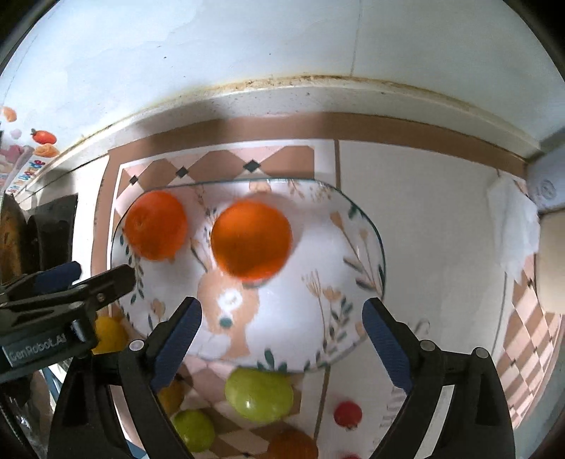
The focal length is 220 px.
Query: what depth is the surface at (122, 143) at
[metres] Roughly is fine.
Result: 0.23 metres
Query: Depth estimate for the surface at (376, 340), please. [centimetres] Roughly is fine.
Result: 9 centimetres
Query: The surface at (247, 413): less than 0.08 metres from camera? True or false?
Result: false
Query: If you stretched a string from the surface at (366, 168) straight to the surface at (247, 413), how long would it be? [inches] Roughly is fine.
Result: 10 inches
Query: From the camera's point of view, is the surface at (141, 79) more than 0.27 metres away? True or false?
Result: false
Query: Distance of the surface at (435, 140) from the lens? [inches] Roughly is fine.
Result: 7 inches
